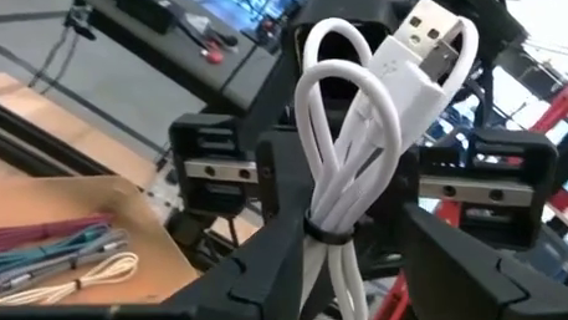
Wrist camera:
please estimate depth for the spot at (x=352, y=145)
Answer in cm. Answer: 11.0
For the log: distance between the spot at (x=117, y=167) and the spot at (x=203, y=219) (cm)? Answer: 18.4
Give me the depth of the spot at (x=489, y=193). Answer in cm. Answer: 17.3
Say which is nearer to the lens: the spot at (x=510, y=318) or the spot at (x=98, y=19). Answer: spot at (x=510, y=318)
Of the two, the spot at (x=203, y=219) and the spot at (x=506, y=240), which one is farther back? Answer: spot at (x=203, y=219)
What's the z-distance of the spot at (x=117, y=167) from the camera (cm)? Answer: 66.6
